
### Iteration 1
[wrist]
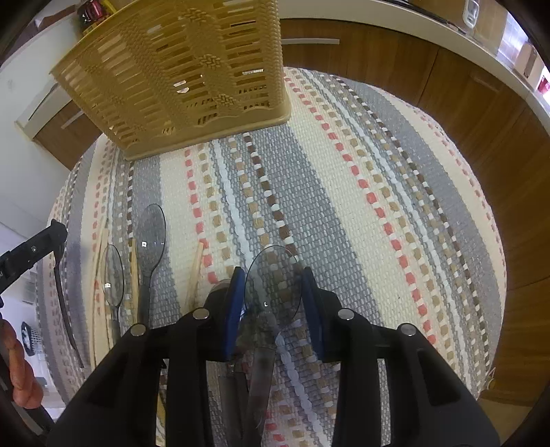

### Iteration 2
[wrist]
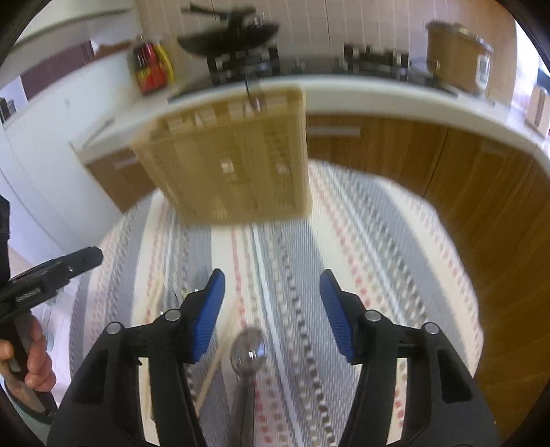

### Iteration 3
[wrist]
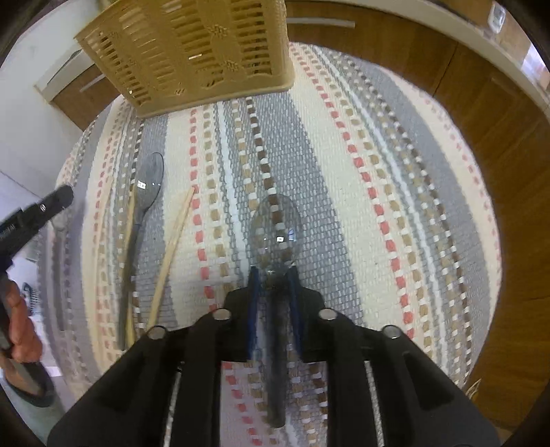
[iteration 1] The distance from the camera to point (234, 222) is 0.147 meters.
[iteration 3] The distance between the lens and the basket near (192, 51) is 0.121 meters.
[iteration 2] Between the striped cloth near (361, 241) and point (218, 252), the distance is 0.173 meters.
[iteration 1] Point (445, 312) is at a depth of 0.106 meters.
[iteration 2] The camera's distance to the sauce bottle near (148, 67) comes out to 0.544 meters.
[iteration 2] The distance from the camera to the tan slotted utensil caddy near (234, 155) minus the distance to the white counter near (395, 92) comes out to -0.096 meters.
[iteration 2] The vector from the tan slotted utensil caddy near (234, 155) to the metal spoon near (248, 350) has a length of 0.187 meters.
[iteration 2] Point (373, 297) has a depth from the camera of 0.190 meters.
